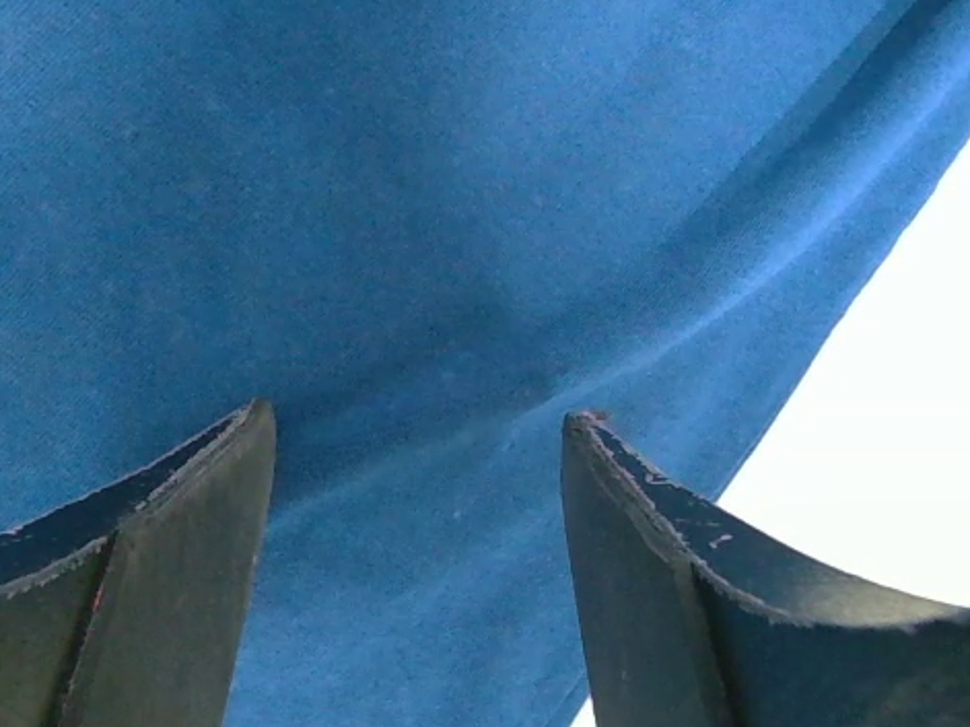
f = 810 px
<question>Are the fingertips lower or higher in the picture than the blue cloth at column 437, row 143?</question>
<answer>In the picture, the fingertips appear lower than the blue cloth at column 437, row 143.</answer>
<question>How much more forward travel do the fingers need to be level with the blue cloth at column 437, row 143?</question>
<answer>Approximately 0.037m.</answer>
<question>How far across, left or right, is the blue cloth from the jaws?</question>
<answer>It's 0.004m to the right.</answer>
